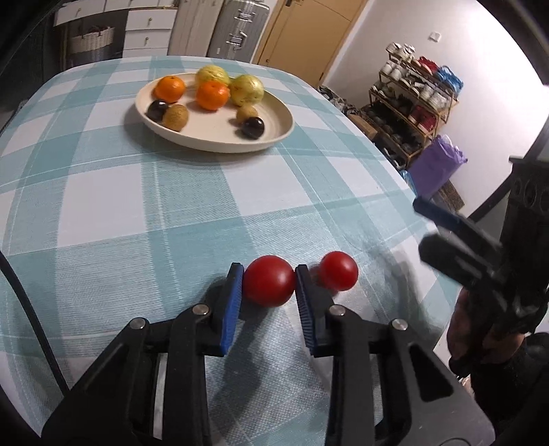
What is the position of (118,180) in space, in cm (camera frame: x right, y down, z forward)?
(-14.5, -3.3, 16.3)

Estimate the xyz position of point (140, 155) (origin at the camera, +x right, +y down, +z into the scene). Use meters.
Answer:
(-0.138, -0.064, 0.190)

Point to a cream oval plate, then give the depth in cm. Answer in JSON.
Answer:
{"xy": [275, 110], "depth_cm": 32.2}

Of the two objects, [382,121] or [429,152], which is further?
[382,121]

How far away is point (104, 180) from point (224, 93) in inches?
7.74

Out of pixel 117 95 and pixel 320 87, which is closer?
pixel 117 95

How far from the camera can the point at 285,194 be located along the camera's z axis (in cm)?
23.4

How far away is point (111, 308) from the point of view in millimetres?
103

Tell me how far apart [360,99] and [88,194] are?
2.79 metres

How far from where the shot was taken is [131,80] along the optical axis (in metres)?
0.28

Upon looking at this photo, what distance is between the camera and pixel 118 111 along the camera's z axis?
22.0 centimetres

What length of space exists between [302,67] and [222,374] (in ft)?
9.95

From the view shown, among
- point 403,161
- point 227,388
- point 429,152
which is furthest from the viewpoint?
point 403,161

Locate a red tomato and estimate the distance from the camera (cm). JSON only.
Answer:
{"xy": [269, 280], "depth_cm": 11.4}

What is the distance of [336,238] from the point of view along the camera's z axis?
220mm

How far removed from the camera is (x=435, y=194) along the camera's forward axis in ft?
4.79

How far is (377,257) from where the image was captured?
226mm

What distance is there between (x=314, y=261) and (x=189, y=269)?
111 millimetres

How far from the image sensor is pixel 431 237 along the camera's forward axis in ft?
0.47
